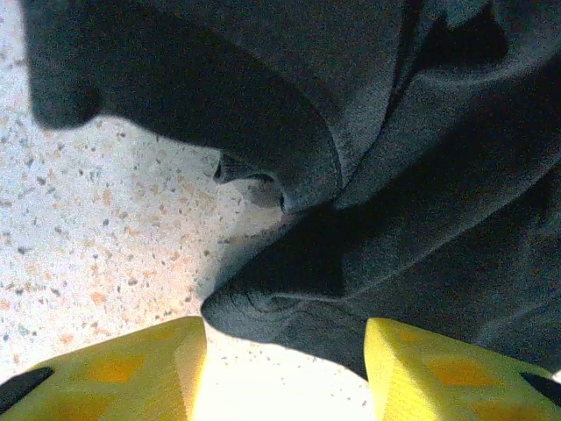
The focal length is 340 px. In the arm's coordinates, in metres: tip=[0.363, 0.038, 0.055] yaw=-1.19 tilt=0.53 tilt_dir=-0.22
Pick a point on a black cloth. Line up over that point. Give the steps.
Black cloth: pixel (400, 118)
Going straight down, the gripper lands at: (258, 301)
Gap right in the image: about 0.036 m
Gap up in the image: about 0.060 m
Image right, in the arm's axes = (cos(yaw), sin(yaw)) = (cos(-1.19), sin(-1.19)) = (0.372, -0.928)
Image up, in the arm's axes = (-sin(yaw), cos(yaw)) = (0.928, 0.372)
Move = gap right * image right + gap up * image up = 0.036 * (0.372, -0.928) + 0.060 * (0.928, 0.372) = (0.069, -0.011) m
Goal = tip + move = (0.363, 0.038) + (0.069, -0.011) = (0.432, 0.027) m
Distance to move = sqrt(0.069^2 + (-0.011)^2) = 0.070 m
Lined up before the move (within 0.02 m)? 0.070 >= 0.02, so no
